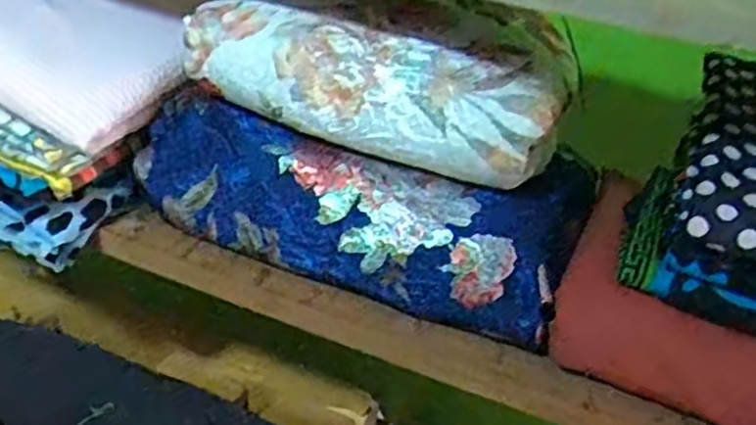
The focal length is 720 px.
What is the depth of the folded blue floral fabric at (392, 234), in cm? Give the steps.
Edge pixels: (151, 131), (573, 254)
Physical size: about 30.0 cm
Size in pixels = sqrt((573 - 151)^2 + (254 - 131)^2) = 440 px
Depth = focal length * physical size / size in pixels = 720 * 30.0 / 440 = 49.1 cm
